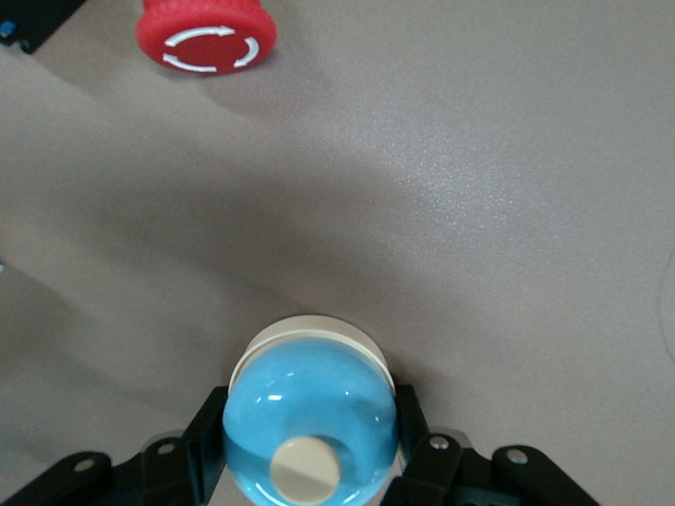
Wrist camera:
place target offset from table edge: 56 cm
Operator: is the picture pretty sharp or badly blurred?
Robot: fairly sharp
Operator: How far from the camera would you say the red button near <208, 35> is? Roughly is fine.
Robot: 110 mm
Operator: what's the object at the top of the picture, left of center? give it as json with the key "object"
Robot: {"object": "red push button with white arrows"}
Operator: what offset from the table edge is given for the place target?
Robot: 56 cm
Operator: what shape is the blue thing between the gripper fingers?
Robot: round, dome-like
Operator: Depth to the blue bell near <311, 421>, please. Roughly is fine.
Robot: 119 mm
